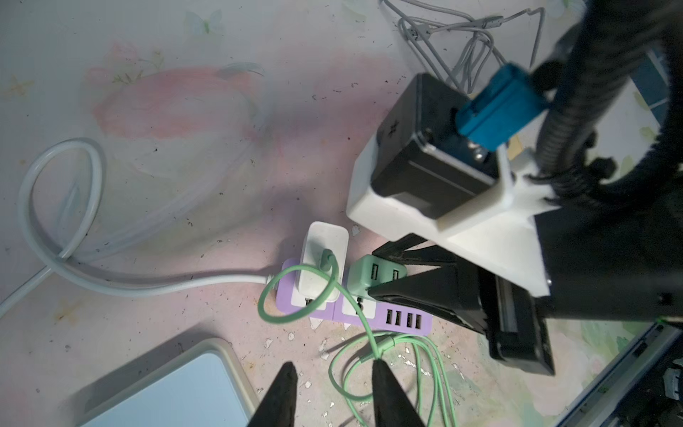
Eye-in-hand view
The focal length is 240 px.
Operator: Do we move right or left to line up with the green USB charger at column 371, row 272?
Robot: right
Operator: Do we move right or left to line up with the purple power strip at column 387, row 312?
Robot: right
Operator: how far do the fingers have to go forward to get to the white adapter at column 326, row 236
Give it in centimetres. Just the number.
Robot: 11.8
Operator: How far do the fingertips need to slide left or right to match up with the white adapter at column 326, row 236, in centimetres?
Robot: 0.7 to the left
